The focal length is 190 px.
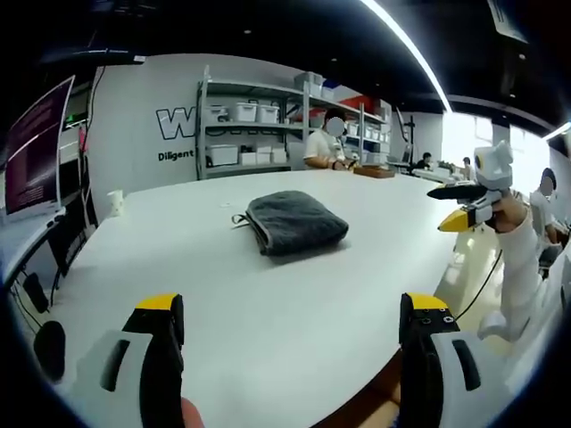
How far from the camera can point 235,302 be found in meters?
0.214

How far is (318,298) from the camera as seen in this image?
227 millimetres

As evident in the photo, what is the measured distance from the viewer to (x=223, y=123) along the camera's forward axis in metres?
1.939

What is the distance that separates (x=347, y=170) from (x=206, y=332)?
167.3cm

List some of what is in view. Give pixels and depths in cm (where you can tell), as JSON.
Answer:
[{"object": "small white cup", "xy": [114, 201]}, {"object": "dark grey towel", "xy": [294, 223], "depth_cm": 33.1}, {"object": "round white table", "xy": [223, 294], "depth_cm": 22.5}, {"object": "person", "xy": [323, 143], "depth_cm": 173.4}, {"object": "large monitor", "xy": [36, 147]}]

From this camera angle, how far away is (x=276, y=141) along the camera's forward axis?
313.1 centimetres

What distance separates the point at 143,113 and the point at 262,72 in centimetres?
205.2

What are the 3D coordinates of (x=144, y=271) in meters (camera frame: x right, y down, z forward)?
(-0.246, 0.097, 0.242)

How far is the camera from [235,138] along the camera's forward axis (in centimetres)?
268.1

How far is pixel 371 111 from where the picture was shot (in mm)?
4577

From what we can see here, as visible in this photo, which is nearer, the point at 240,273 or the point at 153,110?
the point at 240,273

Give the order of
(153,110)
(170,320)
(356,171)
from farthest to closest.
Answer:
(153,110)
(356,171)
(170,320)

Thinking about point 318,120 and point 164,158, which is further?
point 318,120

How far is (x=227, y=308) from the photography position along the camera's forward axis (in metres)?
0.202

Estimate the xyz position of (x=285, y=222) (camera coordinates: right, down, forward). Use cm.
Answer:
(-0.8, 1.4, 33.0)

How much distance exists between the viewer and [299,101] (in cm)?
297.9

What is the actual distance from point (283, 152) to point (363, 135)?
1927 mm

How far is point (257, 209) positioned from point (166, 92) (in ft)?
9.042
